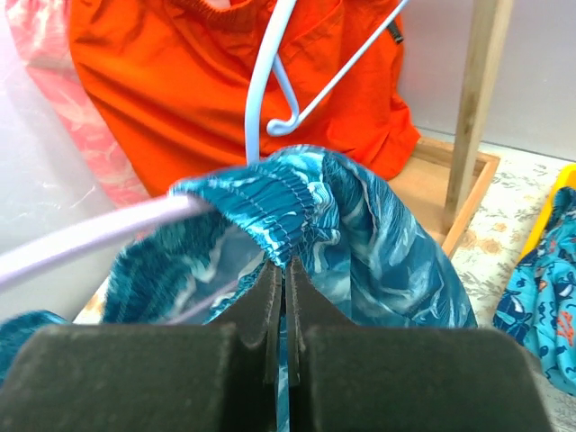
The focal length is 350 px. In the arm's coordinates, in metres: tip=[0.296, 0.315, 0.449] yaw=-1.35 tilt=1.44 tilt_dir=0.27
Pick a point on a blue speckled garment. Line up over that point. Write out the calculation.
Blue speckled garment: at (310, 204)
Where the gripper would land: (285, 265)
Gap right in the picture ≈ 0.014 m
Gap up in the picture ≈ 0.023 m
Picture right, in the arm's axes = (cos(yaw), sin(yaw)) = (cos(-1.35), sin(-1.35)) = (0.219, -0.976)
Picture up, in the arm's axes = (-sin(yaw), cos(yaw)) = (0.976, 0.219)
Move = gap right * picture right + gap up * picture up = 0.014 * (0.219, -0.976) + 0.023 * (0.976, 0.219) = (0.026, -0.009) m
Goal = tip + move = (0.296, 0.315) + (0.026, -0.009) = (0.322, 0.306) m
Distance to move = sqrt(0.026^2 + (-0.009)^2) = 0.028 m
Already lined up (within 0.02 m)? 0.028 >= 0.02, so no
